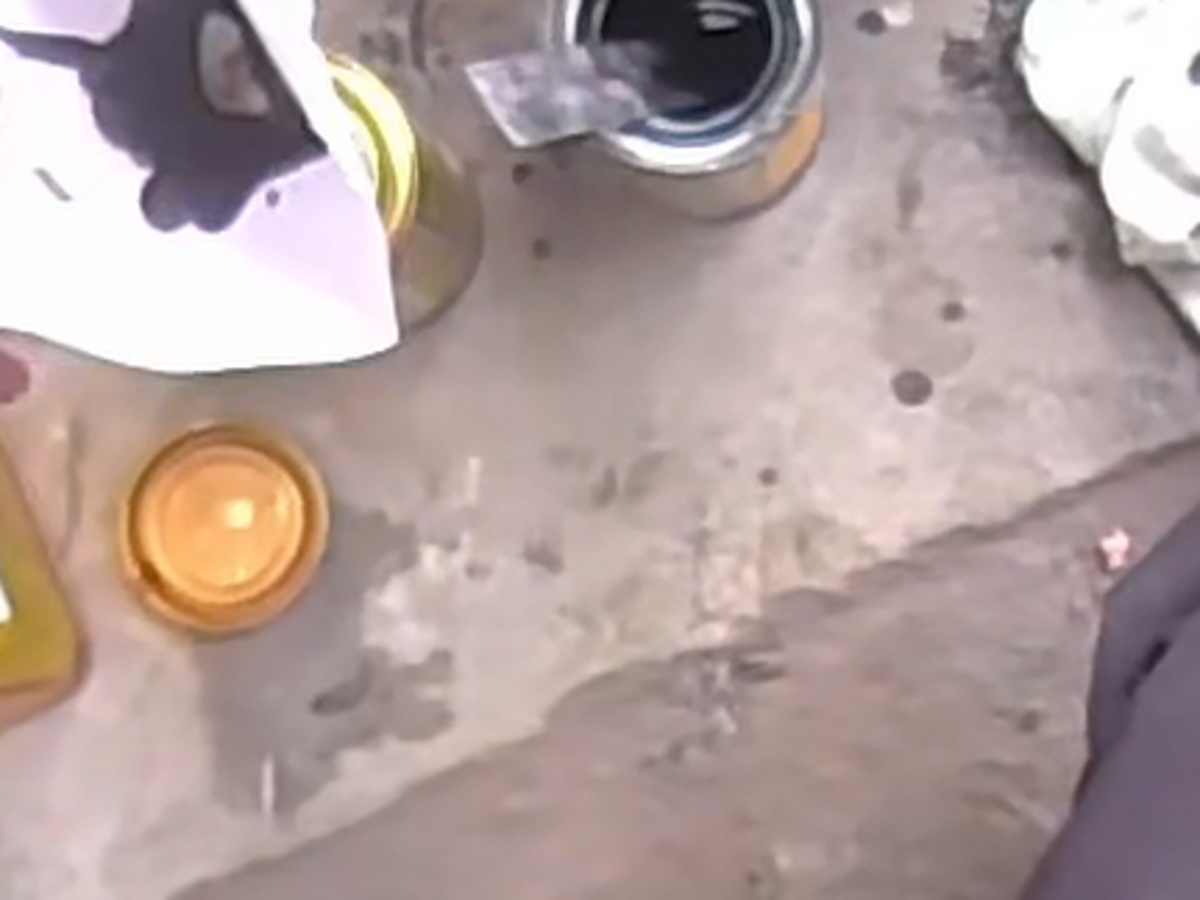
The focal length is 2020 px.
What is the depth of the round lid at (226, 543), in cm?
65.9
